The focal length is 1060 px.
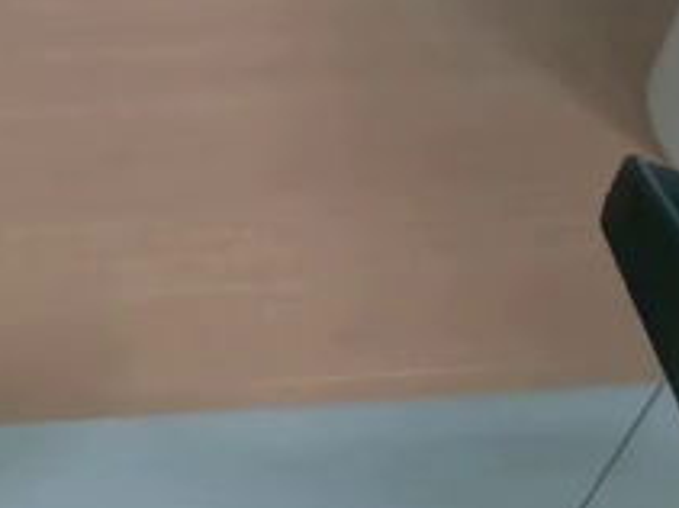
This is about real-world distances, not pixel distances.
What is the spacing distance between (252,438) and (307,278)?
2.63 inches

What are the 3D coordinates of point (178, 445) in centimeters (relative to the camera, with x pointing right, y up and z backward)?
(-6.3, -7.5, -40.2)

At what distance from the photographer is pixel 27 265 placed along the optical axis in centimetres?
38.7

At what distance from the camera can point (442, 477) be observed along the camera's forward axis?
0.477 metres

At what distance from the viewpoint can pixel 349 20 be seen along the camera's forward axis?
51.7 centimetres

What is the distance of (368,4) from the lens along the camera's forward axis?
527 millimetres

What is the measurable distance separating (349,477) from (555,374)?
0.371 ft

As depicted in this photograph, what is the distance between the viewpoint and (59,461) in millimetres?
396

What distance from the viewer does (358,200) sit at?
1.425 ft

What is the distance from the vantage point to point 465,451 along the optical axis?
0.459 m

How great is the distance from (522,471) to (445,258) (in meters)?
0.122

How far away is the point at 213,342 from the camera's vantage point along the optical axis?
14.82 inches

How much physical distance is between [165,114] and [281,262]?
0.319 ft

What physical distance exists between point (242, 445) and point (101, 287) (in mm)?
85

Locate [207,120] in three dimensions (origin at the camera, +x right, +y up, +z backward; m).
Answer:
(-0.058, 0.058, -0.455)

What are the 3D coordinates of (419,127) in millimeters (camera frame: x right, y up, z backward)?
(33, 55, -470)

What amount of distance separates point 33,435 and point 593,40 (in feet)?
1.091

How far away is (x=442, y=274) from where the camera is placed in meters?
0.413
